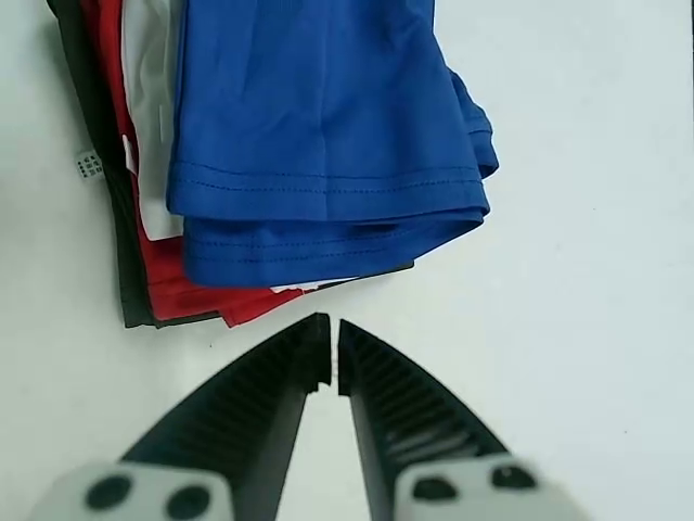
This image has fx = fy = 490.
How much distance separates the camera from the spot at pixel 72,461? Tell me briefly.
Looks like 0.228 m.
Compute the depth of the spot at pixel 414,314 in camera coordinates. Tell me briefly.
Estimated at 0.288 m.
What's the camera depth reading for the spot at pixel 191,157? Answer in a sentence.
I'd say 0.172 m.
